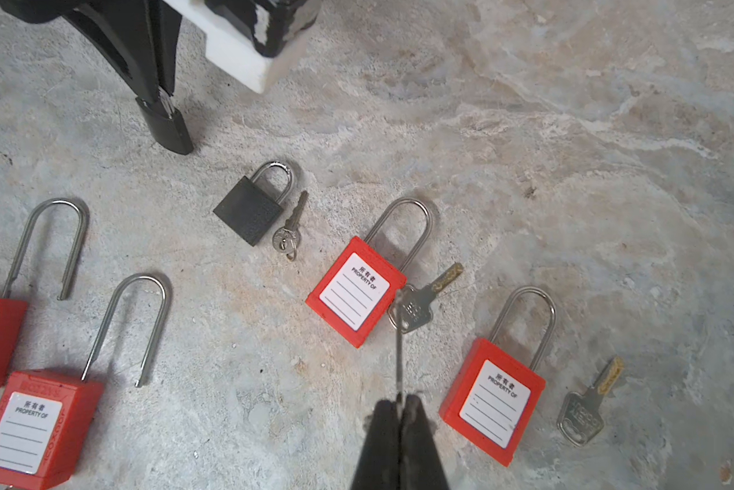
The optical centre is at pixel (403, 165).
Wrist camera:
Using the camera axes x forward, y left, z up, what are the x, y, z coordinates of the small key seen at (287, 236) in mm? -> (245, 64, -23)
